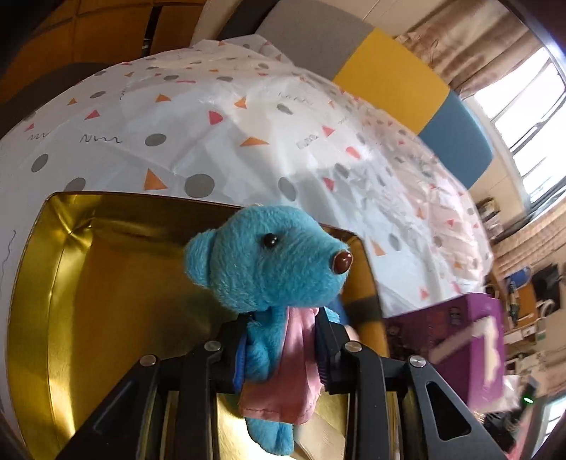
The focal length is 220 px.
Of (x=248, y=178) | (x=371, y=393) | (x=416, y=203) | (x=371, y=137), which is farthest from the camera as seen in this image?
(x=371, y=137)

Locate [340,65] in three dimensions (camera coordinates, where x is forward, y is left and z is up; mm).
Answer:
(564, -217, 662)

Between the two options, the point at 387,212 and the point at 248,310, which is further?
the point at 387,212

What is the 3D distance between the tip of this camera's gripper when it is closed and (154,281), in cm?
10.4

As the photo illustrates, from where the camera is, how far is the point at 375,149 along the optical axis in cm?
52.0

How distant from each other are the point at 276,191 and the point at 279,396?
0.206m

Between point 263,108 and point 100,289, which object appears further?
point 263,108

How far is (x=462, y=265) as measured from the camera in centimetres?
40.6

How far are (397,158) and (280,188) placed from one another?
519 mm

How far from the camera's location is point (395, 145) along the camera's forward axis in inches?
23.09

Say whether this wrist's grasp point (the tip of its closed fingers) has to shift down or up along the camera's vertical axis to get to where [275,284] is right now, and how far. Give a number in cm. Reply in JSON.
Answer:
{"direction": "up", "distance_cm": 2.1}

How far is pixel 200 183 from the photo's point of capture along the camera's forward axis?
0.207 meters

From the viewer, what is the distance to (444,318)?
0.138 m

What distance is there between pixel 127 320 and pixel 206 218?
0.102m

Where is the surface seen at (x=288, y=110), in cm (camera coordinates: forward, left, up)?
(31.7, -1.3, 23.1)

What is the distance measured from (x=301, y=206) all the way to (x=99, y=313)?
0.234m

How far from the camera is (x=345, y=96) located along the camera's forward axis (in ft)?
1.936

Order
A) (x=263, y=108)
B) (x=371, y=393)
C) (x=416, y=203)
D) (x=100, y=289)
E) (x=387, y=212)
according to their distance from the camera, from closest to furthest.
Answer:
(x=371, y=393)
(x=100, y=289)
(x=263, y=108)
(x=387, y=212)
(x=416, y=203)

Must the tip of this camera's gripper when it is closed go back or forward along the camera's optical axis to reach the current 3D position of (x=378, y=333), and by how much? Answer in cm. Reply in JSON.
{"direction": "forward", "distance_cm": 3.0}

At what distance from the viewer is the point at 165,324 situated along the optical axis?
142 mm

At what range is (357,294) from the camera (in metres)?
0.189

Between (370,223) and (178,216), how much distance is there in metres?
0.268

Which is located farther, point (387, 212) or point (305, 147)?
point (387, 212)

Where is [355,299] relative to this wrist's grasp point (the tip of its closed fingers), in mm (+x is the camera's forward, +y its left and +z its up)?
(59, -70, -14)

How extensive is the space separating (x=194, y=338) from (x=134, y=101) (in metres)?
0.340

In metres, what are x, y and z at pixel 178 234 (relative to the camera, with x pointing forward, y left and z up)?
(0.166, 0.085, 0.010)

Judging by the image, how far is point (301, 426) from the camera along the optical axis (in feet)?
0.464
